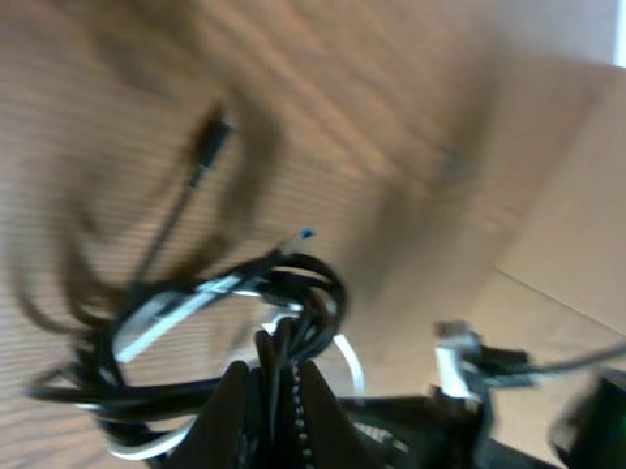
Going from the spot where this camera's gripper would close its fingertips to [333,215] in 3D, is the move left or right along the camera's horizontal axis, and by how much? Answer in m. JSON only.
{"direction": "right", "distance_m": 0.023}

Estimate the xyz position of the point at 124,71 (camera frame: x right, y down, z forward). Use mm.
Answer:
(-66, -57, 142)

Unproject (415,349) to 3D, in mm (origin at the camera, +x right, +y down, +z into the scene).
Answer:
(162, 186, 698)

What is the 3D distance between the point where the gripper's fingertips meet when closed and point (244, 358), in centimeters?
21.5

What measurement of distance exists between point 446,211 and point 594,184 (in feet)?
1.538

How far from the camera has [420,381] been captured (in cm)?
88.0

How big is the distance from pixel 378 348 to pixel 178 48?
461 mm

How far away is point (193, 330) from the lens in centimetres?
23.9

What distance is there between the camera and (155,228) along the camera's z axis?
0.605ft

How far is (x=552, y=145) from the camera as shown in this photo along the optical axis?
28.21 inches

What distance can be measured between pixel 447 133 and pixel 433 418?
23.2 cm

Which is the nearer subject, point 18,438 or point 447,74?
point 18,438

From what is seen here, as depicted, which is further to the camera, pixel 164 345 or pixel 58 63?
pixel 164 345

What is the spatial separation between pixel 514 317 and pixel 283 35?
797 millimetres

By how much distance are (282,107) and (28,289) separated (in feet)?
0.454

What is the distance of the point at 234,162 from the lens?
0.663 ft

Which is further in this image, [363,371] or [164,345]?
[363,371]

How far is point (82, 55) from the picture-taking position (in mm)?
129

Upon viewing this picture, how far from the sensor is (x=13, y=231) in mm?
138

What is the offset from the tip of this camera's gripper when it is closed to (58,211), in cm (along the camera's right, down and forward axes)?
(-8.4, -4.2, 5.2)

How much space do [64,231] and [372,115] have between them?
193 millimetres

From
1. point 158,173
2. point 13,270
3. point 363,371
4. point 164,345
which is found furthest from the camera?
point 363,371

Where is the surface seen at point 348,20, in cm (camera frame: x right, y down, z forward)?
(1.8, -10.9, 21.6)

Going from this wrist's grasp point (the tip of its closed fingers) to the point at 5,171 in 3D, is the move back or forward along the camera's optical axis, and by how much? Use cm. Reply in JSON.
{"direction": "forward", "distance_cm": 3.3}

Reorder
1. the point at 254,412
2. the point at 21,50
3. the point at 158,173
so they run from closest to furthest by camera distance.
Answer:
the point at 254,412
the point at 21,50
the point at 158,173

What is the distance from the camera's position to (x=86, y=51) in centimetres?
13.0

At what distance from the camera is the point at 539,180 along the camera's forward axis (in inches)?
30.32
